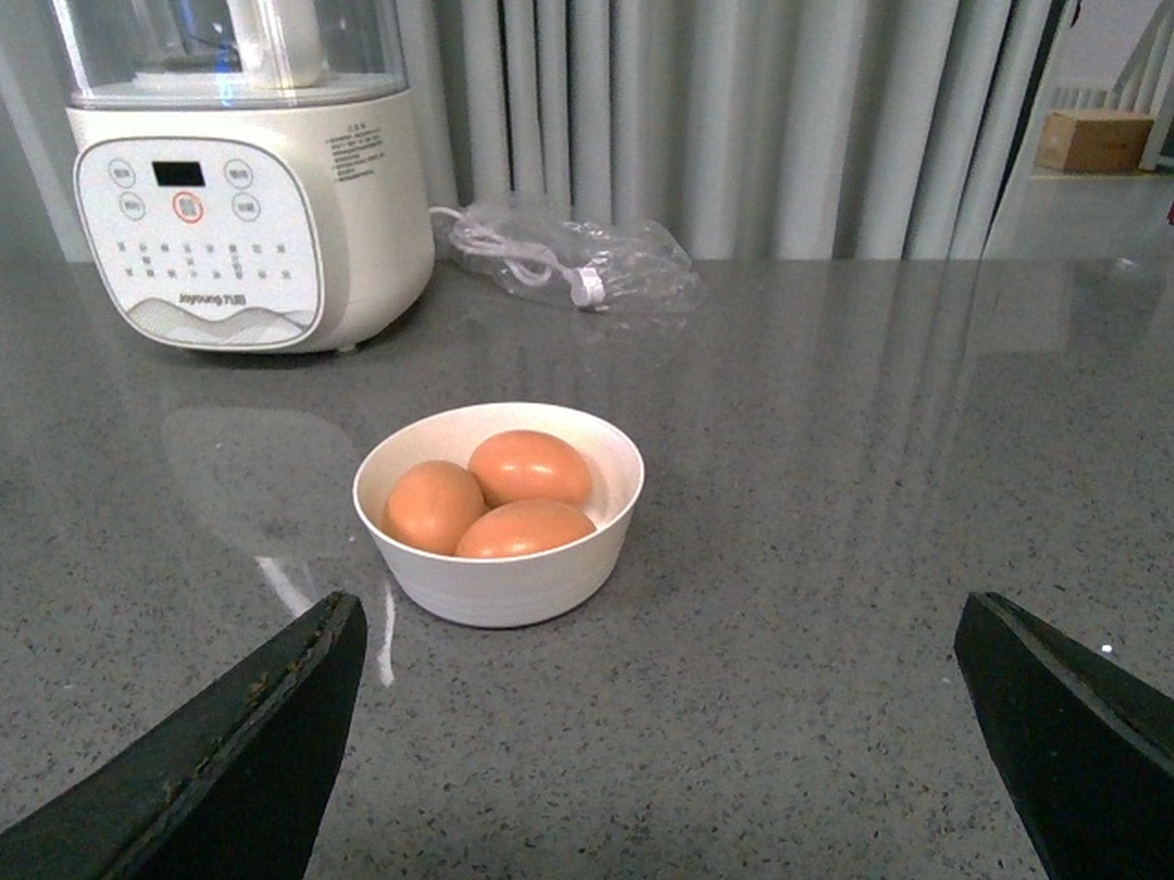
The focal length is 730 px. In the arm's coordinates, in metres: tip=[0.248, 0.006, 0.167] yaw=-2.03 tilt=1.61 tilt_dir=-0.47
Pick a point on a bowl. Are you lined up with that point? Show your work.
Bowl: at (505, 594)
Spot straight below the gripper: below the picture
Offset right in the picture ≈ -0.041 m
Offset up in the picture ≈ 0.133 m
Picture right, in the arm's axes = (cos(yaw), sin(yaw)) = (cos(-2.03), sin(-2.03)) = (-0.443, -0.896)
Picture up, in the arm's axes = (-sin(yaw), cos(yaw)) = (0.896, -0.443)
Move = offset right · picture right + offset up · picture up = -0.041 · (-0.443, -0.896) + 0.133 · (0.896, -0.443) = (0.137, -0.022) m
Goal = tip + move = (0.248, 0.006) + (0.137, -0.022) = (0.385, -0.016) m
Length of the move = √(0.137² + (-0.022)²) = 0.139 m
Lined up (within 0.02 m)? 0.139 ≥ 0.02, so no
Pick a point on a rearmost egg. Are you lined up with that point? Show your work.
Rearmost egg: at (531, 466)
Spot straight below the gripper: below the picture
Offset right in the picture ≈ -0.035 m
Offset up in the picture ≈ 0.200 m
Picture right, in the arm's axes = (cos(yaw), sin(yaw)) = (cos(-2.03), sin(-2.03)) = (-0.443, -0.896)
Picture up, in the arm's axes = (-sin(yaw), cos(yaw)) = (0.896, -0.443)
Move = offset right · picture right + offset up · picture up = -0.035 · (-0.443, -0.896) + 0.200 · (0.896, -0.443) = (0.195, -0.057) m
Goal = tip + move = (0.248, 0.006) + (0.195, -0.057) = (0.443, -0.051) m
Length of the move = √(0.195² + (-0.057)²) = 0.203 m
Lined up (within 0.02 m)? 0.203 ≥ 0.02, so no
